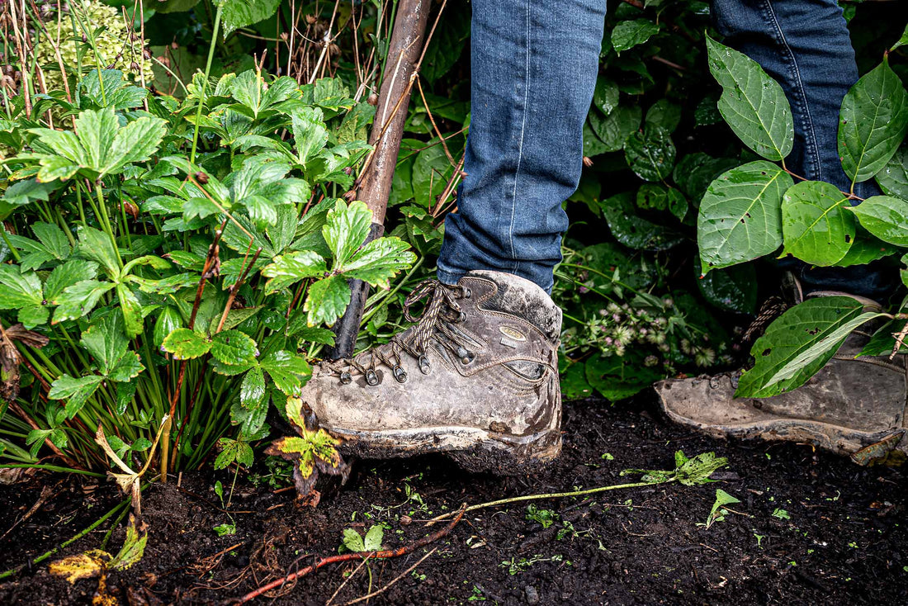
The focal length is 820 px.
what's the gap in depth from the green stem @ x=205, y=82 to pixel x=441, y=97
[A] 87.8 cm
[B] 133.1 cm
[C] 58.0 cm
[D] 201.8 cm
C
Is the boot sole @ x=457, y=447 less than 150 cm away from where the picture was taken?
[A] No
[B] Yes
B
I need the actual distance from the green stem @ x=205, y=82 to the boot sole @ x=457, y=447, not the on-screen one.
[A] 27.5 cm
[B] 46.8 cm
B
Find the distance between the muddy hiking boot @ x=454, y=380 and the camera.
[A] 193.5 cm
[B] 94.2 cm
B
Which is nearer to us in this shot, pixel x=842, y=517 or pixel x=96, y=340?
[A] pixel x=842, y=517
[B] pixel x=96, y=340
B
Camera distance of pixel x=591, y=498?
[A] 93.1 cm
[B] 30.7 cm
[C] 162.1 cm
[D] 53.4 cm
A
